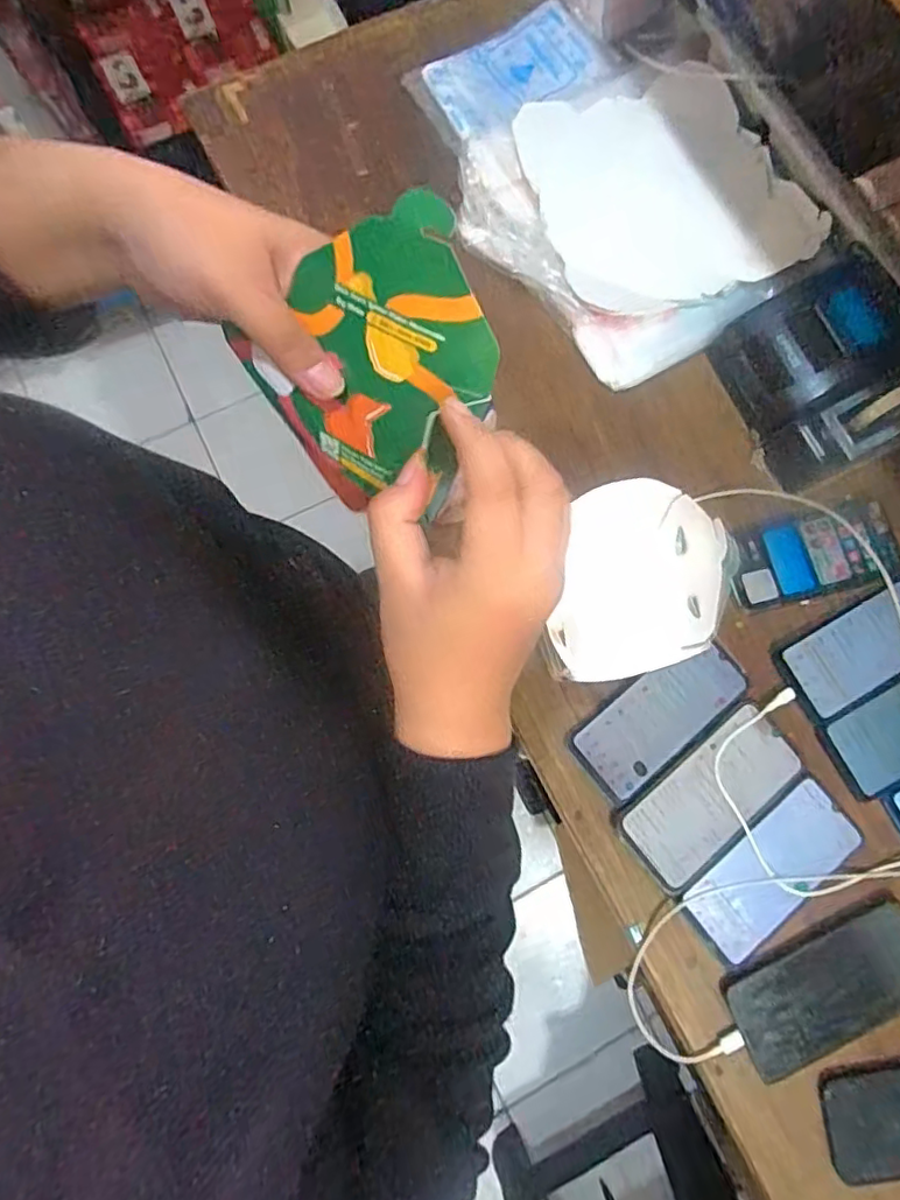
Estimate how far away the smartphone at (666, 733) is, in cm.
59.6
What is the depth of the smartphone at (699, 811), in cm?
57.9
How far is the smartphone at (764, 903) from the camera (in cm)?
56.8
